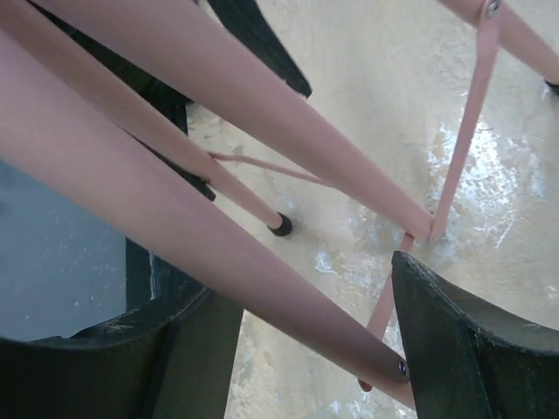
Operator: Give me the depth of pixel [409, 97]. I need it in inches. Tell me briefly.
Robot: Pixel [409, 97] has a depth from the camera of 12.0 inches.
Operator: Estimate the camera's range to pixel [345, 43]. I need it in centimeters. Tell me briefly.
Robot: From the viewpoint of this photo, pixel [345, 43] is 36.2 centimeters away.
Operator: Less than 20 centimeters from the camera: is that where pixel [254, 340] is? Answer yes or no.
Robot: no
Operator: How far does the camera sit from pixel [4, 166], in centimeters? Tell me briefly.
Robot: In this image, the depth of pixel [4, 166] is roughly 77.7 centimeters.
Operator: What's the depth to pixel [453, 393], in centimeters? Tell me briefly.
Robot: Pixel [453, 393] has a depth from the camera of 7.5 centimeters.
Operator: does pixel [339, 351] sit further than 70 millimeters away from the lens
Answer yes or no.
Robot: yes
